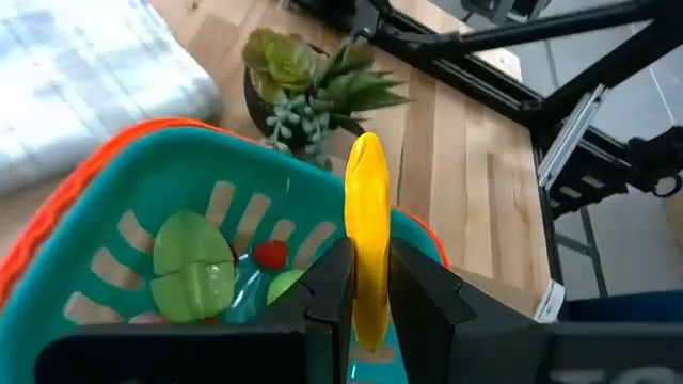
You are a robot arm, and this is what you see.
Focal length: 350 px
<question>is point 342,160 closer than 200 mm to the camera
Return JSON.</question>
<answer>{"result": false}</answer>
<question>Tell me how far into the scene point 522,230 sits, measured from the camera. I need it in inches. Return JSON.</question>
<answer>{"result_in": 17.1}</answer>
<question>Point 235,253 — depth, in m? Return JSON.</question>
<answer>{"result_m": 0.270}</answer>
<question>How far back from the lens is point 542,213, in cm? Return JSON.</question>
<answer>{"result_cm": 46.7}</answer>
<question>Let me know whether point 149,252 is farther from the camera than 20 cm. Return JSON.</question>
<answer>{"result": true}</answer>
